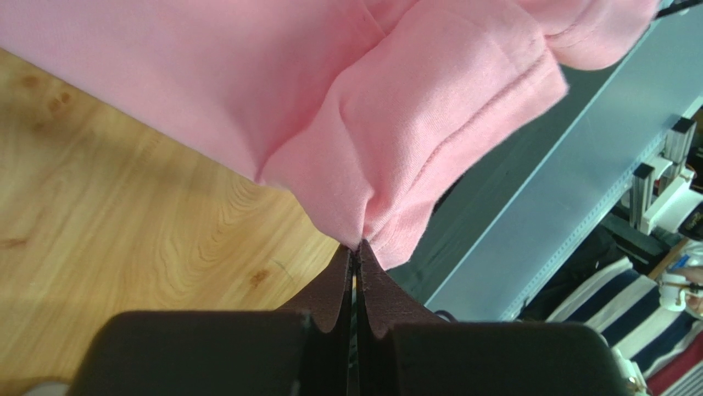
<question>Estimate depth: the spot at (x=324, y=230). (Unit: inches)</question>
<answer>Looks like 5.4 inches.</answer>
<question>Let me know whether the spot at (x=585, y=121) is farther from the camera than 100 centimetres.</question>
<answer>No.</answer>
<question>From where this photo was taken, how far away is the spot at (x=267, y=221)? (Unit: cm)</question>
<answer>The camera is 24.5 centimetres from the spot at (x=267, y=221).</answer>
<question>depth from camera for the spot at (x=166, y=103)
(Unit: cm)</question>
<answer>Maybe 16.4 centimetres.</answer>
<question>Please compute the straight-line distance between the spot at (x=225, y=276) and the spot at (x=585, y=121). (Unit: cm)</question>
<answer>Around 45.0 centimetres.</answer>
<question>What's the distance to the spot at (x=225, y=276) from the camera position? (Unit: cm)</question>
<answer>Roughly 25.1 centimetres from the viewpoint.</answer>
